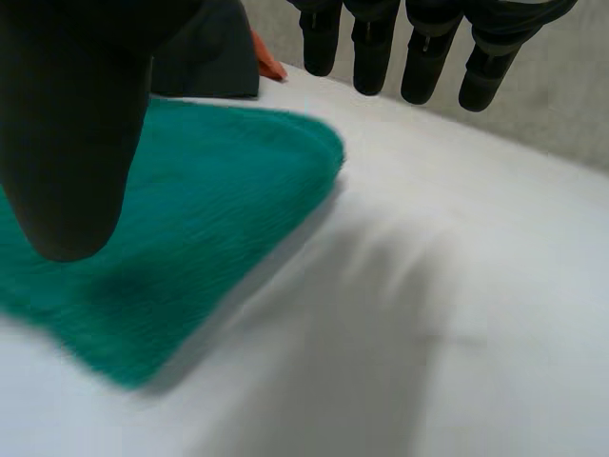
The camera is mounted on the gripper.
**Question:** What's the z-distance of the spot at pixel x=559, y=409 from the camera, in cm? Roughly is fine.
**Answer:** 16 centimeters

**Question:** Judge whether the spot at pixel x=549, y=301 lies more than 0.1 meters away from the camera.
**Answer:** yes

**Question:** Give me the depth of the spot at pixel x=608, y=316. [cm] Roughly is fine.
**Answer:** 23 centimeters

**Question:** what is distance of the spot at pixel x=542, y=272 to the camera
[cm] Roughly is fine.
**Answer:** 25 centimeters

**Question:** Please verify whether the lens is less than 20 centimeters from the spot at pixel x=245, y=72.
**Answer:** no

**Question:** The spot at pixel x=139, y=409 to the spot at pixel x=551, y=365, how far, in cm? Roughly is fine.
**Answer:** 19 centimeters

